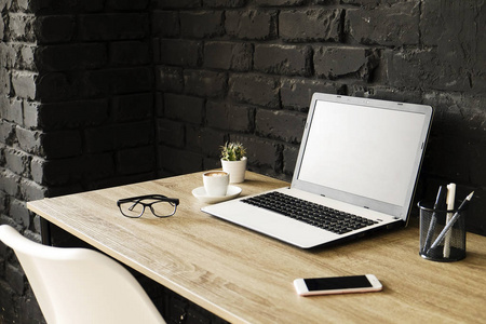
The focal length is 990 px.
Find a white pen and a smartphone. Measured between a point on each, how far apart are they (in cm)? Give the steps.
White pen: pixel (449, 217), depth ≈ 171.8 cm
Smartphone: pixel (337, 285), depth ≈ 160.5 cm
Difference across the image ≈ 23.1 cm
Depth difference = 171.8 - 160.5 = 11.3 cm
Straight-line distance = √(difference across the image² + depth difference²) = √(23.1² + 11.3²) = 25.7 cm
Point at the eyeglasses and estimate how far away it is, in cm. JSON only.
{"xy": [150, 202], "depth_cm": 205.1}
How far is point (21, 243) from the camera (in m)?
1.625
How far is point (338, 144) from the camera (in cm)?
202.6
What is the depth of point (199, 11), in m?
2.469
